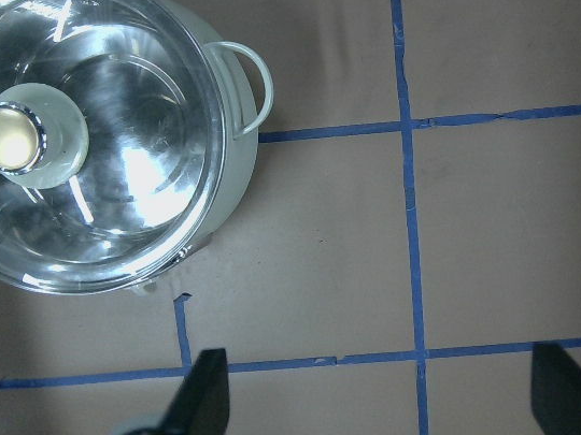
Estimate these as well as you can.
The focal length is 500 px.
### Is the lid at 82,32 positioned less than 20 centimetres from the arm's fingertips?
no

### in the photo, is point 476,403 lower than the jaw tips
yes

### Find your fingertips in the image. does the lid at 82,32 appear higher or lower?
higher

